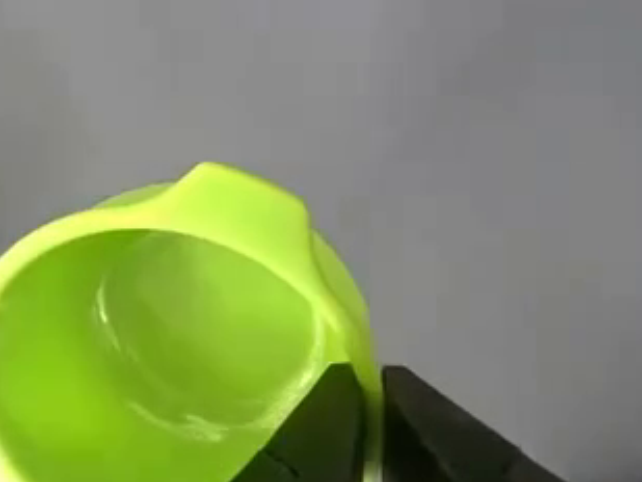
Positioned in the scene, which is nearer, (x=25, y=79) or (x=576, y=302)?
(x=25, y=79)

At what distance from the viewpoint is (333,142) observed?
19.3cm

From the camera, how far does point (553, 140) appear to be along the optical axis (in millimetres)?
202

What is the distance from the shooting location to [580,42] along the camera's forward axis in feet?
0.631

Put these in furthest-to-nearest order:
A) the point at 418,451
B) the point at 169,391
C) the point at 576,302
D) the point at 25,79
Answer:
the point at 576,302 > the point at 25,79 > the point at 169,391 > the point at 418,451

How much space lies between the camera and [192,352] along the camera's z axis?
5.30 inches

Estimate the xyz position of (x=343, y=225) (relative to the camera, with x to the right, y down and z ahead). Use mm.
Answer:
(7, -4, 202)

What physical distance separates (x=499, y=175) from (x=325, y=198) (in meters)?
0.053

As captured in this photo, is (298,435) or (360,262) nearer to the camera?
(298,435)

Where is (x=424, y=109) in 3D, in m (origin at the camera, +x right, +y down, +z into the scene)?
(0.029, -0.037, 0.193)

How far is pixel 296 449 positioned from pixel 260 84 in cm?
13.0

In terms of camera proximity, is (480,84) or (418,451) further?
(480,84)

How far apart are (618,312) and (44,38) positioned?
194 mm

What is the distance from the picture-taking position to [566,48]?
19.2cm

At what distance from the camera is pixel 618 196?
0.211 metres

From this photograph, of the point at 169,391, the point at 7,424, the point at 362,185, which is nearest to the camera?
the point at 7,424

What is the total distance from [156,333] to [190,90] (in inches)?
3.02

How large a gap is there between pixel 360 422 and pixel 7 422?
6.8 cm

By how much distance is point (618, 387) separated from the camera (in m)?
0.238

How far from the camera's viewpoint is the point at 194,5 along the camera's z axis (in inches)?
6.91

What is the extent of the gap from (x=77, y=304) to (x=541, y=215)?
143 mm

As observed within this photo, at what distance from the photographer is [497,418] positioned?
0.236 meters

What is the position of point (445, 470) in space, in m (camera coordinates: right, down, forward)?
(0.013, 0.024, 0.068)
